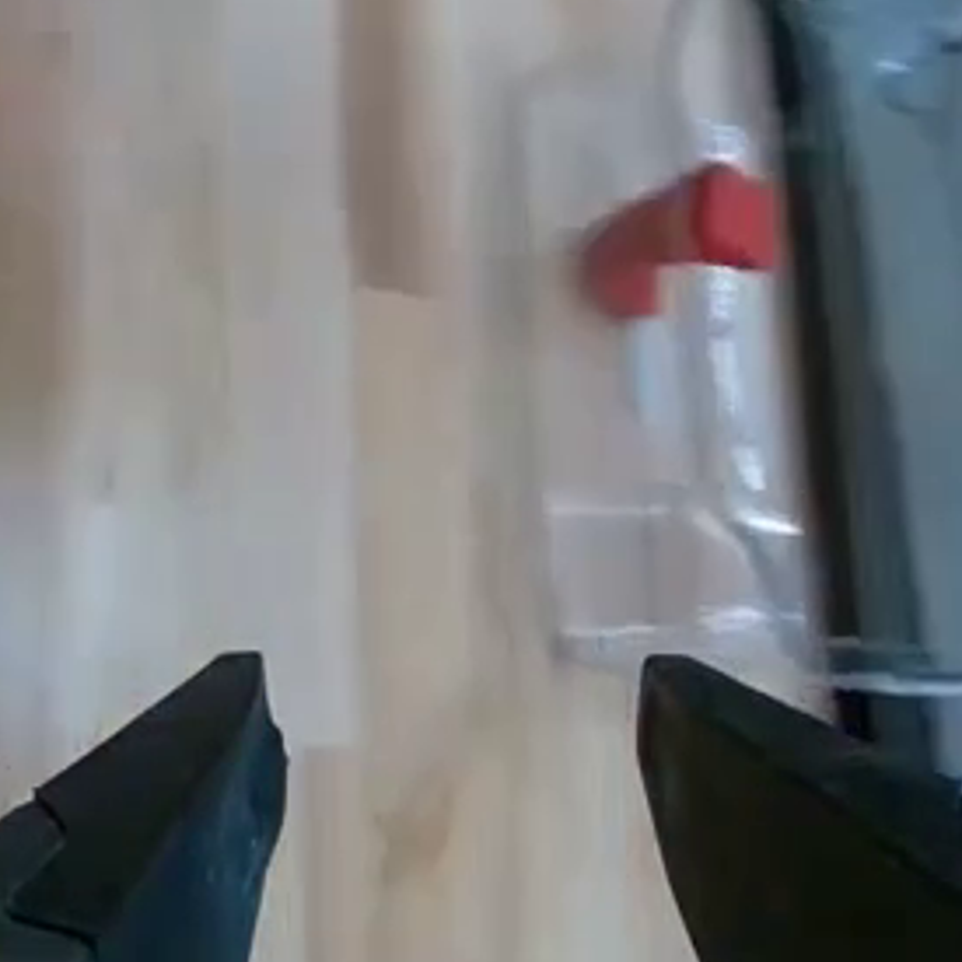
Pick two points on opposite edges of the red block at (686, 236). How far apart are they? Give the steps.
True size ≈ 7.4 cm
Edge pixels: (579, 276), (779, 202)
Size in the image = √((779 − 579)² + (276 − 202)²) = 213 px
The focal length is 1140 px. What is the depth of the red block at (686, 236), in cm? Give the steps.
Depth = focal length × true size ÷ size in the image = 1140 × 7.4 ÷ 213 = 39.6 cm
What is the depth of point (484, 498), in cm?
38.9
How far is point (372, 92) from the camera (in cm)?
39.3
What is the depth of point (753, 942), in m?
0.084
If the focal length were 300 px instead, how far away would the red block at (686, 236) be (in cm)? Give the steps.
Depth = focal length × true size ÷ size in the image = 300 × 7.4 ÷ 213 = 10.4 cm
